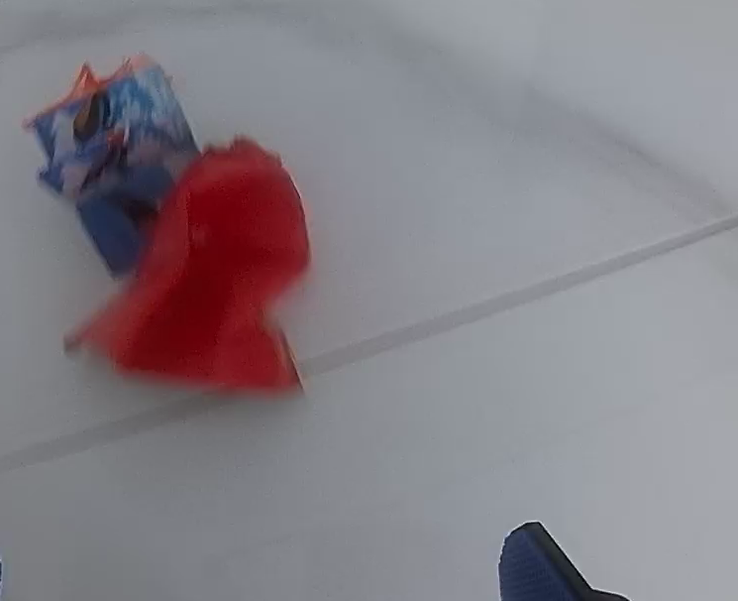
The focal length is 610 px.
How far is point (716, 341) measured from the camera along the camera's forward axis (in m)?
0.190

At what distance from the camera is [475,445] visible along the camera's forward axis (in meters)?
0.178

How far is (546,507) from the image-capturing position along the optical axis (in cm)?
17.0

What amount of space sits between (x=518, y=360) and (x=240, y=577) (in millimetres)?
108

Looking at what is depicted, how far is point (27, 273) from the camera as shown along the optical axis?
8.14 inches

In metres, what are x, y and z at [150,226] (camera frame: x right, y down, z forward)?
(-0.074, -0.026, 0.200)

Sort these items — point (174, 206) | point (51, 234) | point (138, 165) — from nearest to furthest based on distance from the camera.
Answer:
point (174, 206), point (138, 165), point (51, 234)

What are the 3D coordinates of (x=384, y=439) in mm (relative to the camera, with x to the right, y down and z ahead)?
(5, 41, 180)

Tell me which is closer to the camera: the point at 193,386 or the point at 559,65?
the point at 193,386

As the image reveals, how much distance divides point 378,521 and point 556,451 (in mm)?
58

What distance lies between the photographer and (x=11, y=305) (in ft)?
0.661

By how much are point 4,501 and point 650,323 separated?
228mm

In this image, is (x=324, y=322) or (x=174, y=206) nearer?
(x=174, y=206)

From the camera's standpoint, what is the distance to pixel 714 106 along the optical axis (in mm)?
233

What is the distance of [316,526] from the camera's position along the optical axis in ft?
0.556

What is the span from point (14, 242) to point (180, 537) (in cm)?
13.6

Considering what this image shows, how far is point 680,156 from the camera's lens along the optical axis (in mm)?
221

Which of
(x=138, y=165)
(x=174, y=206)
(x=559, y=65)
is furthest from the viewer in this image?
(x=559, y=65)

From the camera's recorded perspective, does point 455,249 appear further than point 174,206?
Yes

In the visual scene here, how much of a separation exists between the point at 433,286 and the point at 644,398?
0.079 m

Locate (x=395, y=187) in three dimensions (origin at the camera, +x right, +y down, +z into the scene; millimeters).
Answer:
(10, -40, 215)

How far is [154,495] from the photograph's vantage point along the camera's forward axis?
0.173m

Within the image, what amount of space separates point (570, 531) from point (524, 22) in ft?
0.687
